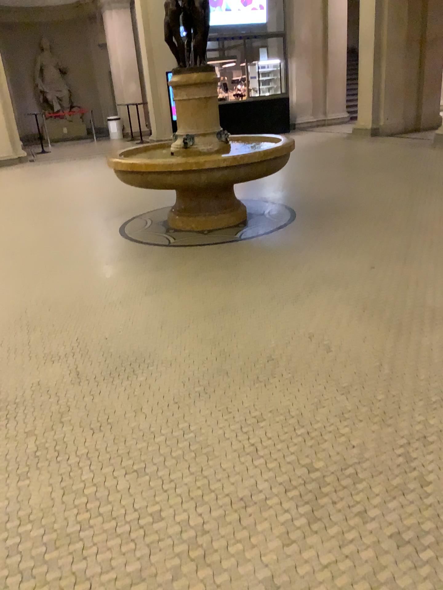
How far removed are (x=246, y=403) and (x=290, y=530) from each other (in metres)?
0.73

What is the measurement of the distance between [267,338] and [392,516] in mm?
1319

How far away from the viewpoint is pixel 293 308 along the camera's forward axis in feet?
10.3

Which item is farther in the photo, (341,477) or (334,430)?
(334,430)

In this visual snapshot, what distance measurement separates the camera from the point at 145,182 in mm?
4523

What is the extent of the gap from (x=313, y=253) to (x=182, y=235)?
4.15 ft

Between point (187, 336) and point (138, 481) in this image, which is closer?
point (138, 481)

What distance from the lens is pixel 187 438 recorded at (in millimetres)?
2072

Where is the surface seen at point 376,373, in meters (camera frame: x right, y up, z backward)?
(0.76, -0.42, -2.40)

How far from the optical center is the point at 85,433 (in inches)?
85.0

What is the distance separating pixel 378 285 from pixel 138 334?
1652 mm

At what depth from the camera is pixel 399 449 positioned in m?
1.90

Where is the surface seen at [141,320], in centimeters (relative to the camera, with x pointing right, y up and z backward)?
(-52, -21, -319)

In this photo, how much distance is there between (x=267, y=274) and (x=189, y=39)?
2645mm

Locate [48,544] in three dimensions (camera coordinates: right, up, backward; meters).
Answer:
(-0.57, -0.85, -1.63)

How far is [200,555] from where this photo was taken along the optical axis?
1.54 metres

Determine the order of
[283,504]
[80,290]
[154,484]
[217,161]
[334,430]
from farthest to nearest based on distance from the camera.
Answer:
[217,161]
[80,290]
[334,430]
[154,484]
[283,504]

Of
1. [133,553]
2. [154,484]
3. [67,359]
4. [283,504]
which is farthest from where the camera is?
[67,359]

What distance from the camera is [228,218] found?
478 centimetres

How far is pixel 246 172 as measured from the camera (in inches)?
183

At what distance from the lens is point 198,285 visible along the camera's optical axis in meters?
3.64

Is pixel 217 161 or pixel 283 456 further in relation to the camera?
pixel 217 161

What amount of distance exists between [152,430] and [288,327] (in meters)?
1.12
